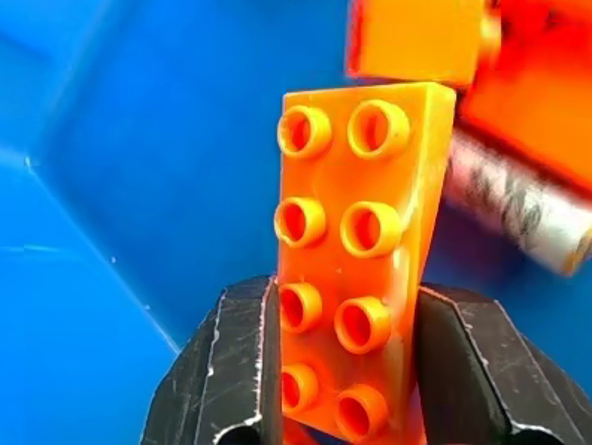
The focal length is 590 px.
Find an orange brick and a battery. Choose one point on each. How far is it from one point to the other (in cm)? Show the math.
Orange brick: at (364, 150), depth ≈ 9.9 cm
Battery: at (556, 226), depth ≈ 9.8 cm
Difference in the image plane ≈ 3.4 cm
Depth difference = 9.9 - 9.8 = 0.1 cm
Distance = √(difference in the image plane² + depth difference²) = √(3.4² + 0.1²) = 3.4 cm
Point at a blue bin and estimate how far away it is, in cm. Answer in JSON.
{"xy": [57, 94], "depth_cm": 20.9}
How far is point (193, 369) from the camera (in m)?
0.074
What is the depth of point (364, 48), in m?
0.100
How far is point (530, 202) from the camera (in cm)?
9.9
